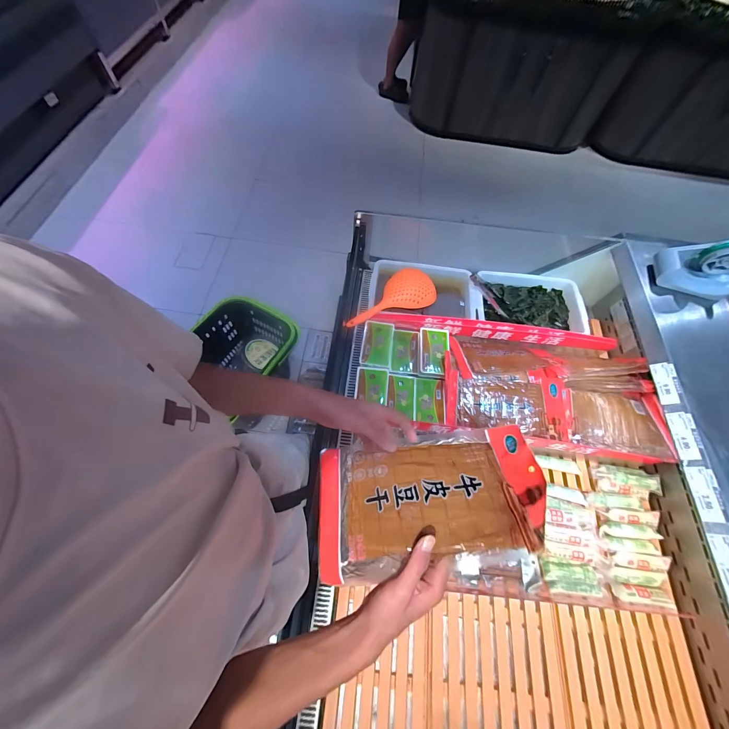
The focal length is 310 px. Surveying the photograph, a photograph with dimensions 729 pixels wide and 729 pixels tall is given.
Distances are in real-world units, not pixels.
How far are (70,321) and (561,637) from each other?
1.063 m

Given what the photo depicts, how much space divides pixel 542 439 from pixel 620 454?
8.05 inches

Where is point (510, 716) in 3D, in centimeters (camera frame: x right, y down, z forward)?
(31.0, 74.7, 65.1)

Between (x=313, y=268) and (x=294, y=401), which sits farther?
(x=313, y=268)

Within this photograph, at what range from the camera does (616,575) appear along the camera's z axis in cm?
72.9

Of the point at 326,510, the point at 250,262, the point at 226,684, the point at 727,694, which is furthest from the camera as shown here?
the point at 250,262

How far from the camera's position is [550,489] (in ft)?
2.694

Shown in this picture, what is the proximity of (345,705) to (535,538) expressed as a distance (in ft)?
2.260

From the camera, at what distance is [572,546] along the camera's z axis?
72.7 centimetres

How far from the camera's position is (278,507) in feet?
1.513

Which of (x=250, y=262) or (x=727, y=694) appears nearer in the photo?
(x=727, y=694)

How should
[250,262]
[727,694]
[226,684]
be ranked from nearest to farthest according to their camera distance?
[226,684] → [727,694] → [250,262]

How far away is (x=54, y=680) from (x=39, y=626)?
25 millimetres

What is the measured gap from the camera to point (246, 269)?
82.82 inches

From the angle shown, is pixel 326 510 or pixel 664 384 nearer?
pixel 326 510

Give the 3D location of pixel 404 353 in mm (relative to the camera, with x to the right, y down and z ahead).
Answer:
(125, -33, 948)

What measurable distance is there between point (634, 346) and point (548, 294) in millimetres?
297

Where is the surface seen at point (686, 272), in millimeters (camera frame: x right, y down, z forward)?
(843, -241, 802)

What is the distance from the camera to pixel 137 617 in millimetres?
174

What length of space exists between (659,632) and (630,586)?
11.6 cm

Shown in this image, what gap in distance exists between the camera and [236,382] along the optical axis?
17.38 inches

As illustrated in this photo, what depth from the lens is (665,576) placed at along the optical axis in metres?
0.731

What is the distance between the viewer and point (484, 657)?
0.697m
